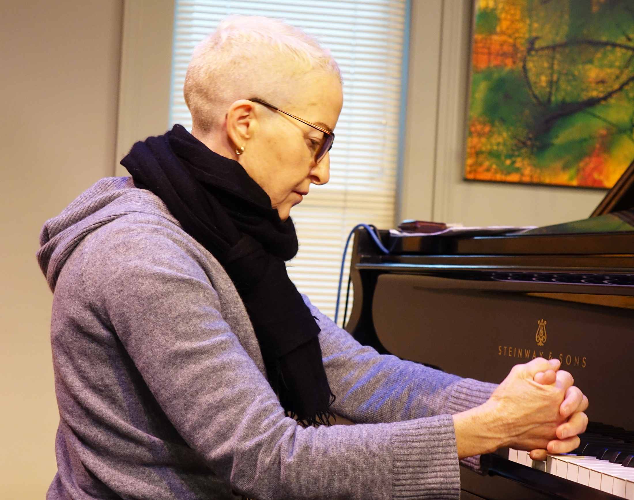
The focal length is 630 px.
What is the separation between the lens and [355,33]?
3053 millimetres

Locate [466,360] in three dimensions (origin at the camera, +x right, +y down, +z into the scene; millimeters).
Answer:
(342, 252, 1431)

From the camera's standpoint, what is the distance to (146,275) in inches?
32.6

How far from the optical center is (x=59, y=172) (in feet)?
9.24

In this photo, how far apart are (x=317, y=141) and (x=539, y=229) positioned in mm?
718

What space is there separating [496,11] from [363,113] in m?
0.77

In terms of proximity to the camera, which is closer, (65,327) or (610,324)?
(65,327)

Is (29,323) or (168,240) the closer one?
(168,240)

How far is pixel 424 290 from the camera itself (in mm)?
1586

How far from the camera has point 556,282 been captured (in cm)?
122

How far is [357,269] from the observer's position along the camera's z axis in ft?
5.99

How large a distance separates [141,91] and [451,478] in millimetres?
2461

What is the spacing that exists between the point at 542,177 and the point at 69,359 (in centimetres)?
252

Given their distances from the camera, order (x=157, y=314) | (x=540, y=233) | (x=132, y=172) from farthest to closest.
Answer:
(x=540, y=233) → (x=132, y=172) → (x=157, y=314)

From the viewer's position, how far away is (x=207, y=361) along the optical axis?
81cm

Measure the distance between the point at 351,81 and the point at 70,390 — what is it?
7.94 feet

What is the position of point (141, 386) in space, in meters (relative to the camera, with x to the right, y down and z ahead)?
(-0.26, 0.21, 0.94)

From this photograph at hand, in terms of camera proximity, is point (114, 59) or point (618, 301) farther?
point (114, 59)

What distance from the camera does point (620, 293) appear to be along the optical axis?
109 centimetres

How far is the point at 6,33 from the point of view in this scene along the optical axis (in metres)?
2.79

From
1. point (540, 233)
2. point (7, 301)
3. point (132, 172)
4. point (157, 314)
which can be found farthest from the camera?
point (7, 301)

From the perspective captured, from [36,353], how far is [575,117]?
268cm

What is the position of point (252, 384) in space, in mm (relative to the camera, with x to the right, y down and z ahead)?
(-85, 178, 826)
